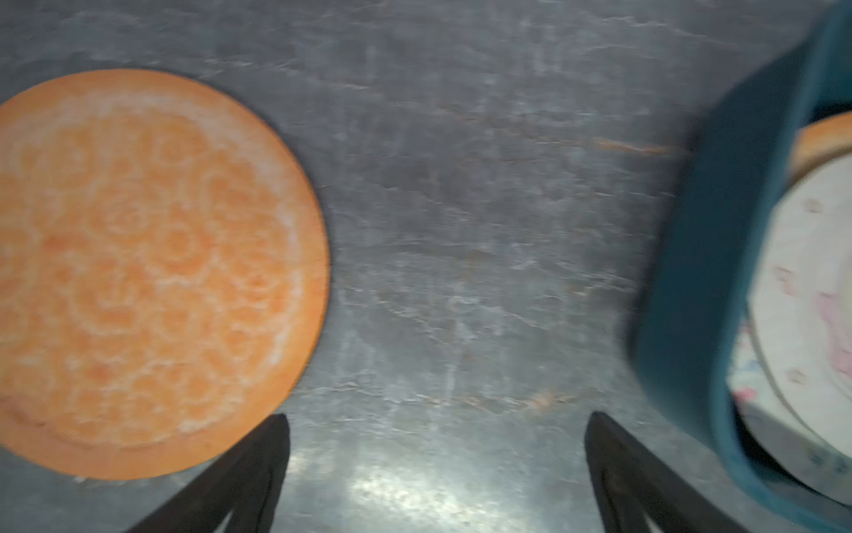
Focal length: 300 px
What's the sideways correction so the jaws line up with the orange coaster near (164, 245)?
15.7 centimetres to the left
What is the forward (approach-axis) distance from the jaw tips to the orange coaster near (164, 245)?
10.1 centimetres
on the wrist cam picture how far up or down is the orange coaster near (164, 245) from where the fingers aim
1.6 centimetres up
